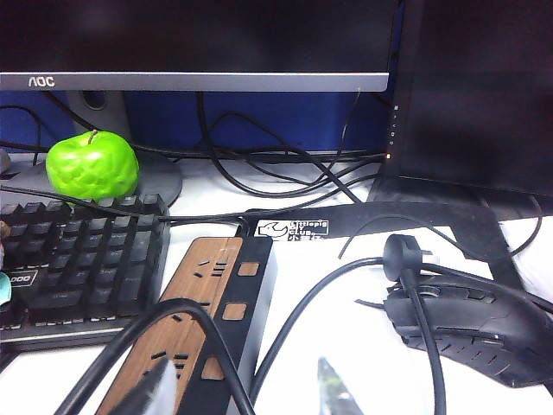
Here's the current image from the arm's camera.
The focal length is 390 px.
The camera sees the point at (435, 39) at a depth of 34.4 centimeters.
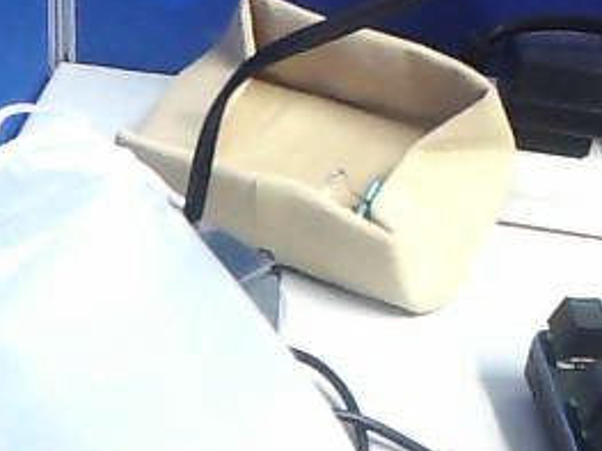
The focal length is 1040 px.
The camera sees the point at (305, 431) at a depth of 24.4 centimeters.
